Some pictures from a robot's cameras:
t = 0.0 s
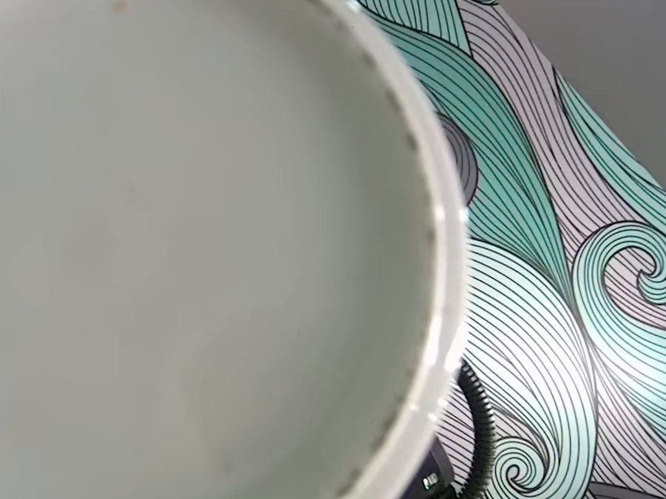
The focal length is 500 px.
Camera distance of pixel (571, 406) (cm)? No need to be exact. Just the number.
78
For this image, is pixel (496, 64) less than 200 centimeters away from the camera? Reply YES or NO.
YES.
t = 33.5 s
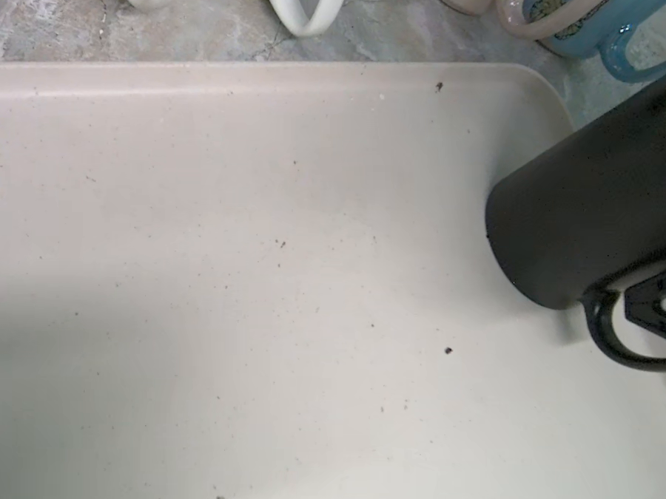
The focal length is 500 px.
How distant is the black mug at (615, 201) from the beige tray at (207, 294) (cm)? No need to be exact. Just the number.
19
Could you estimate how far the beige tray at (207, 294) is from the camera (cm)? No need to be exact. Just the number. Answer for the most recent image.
21
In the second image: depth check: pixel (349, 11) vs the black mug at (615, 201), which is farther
pixel (349, 11)
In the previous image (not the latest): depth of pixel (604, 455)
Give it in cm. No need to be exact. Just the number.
78
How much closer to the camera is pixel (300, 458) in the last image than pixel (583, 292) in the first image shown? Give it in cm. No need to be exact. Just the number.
60
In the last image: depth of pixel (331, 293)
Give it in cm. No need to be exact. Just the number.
25
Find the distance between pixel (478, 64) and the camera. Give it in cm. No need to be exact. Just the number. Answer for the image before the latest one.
83
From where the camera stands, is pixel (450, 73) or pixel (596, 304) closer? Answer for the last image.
pixel (596, 304)
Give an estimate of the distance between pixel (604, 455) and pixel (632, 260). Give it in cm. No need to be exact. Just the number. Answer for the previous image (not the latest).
26
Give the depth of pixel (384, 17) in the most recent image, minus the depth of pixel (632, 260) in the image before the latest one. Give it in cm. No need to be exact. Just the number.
-47
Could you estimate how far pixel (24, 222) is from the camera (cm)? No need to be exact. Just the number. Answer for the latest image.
18
